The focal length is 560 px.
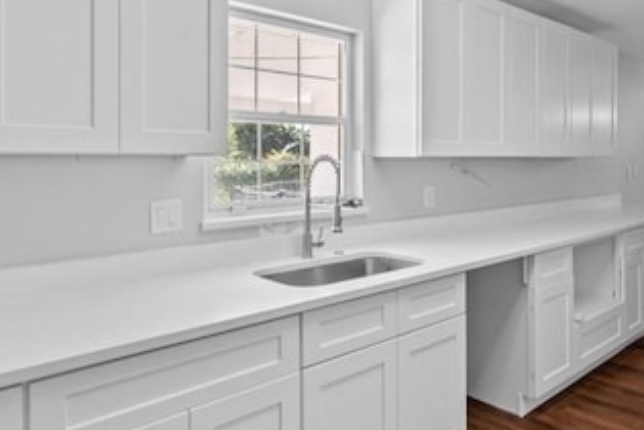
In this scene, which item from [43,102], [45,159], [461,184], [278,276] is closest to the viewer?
[43,102]

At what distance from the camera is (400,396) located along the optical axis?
6.91 feet

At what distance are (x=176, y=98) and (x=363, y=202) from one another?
4.30ft

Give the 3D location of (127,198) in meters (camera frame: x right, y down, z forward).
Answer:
(-0.70, -0.06, 2.02)

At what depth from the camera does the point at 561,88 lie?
145 inches

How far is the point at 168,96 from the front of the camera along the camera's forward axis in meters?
1.78

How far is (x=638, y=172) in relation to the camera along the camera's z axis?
5.68m

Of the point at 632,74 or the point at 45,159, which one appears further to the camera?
the point at 632,74

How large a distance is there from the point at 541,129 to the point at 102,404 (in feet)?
10.0

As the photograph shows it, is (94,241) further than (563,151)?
No

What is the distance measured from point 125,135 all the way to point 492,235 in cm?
221

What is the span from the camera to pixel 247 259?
236 cm

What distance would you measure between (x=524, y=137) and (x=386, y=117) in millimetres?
1093

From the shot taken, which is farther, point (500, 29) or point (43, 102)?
point (500, 29)

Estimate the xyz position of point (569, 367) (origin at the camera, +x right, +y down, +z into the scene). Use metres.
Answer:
(1.35, 0.82, 3.06)

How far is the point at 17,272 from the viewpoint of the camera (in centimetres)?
177

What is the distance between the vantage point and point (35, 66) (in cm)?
151

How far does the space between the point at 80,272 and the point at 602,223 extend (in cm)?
323

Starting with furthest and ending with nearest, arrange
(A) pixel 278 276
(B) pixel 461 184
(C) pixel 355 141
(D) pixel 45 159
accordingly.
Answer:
(B) pixel 461 184, (C) pixel 355 141, (A) pixel 278 276, (D) pixel 45 159

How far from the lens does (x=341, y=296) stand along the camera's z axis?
1.81 metres

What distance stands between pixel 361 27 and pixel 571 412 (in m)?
2.26

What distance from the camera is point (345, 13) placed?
2.75 m

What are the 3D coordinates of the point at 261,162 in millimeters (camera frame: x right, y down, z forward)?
(-272, -248, 2530)
